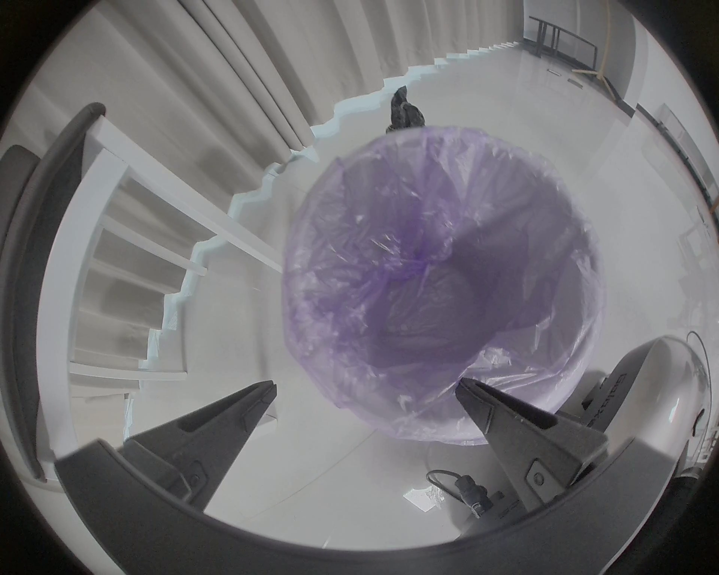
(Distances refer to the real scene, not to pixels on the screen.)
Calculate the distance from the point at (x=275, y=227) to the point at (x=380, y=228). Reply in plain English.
Measured point to point, the point at (x=275, y=227) and the point at (x=380, y=228) are 0.401 m apart.
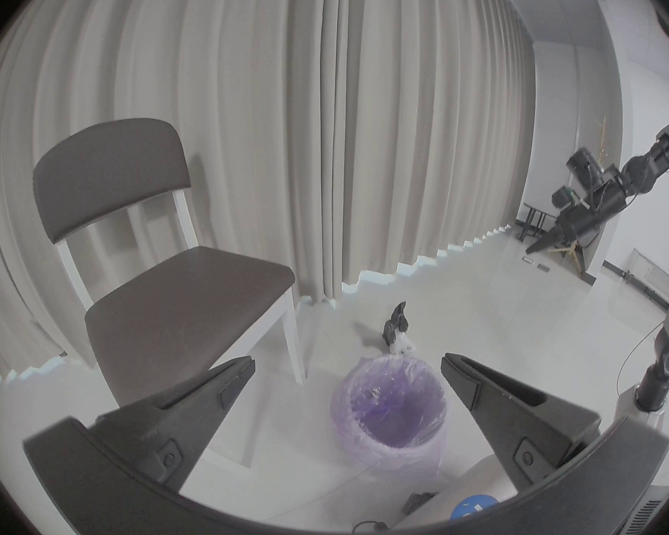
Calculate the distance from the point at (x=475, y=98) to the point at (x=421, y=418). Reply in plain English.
Measured point to point, the point at (x=475, y=98) and the point at (x=421, y=418) are 1.741 m apart.
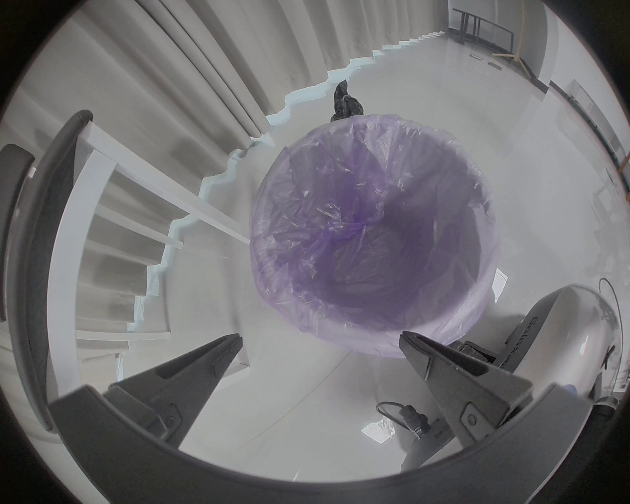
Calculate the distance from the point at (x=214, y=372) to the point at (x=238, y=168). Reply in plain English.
Measured point to point, the point at (x=214, y=372) and the point at (x=238, y=168) are 0.676 m apart.
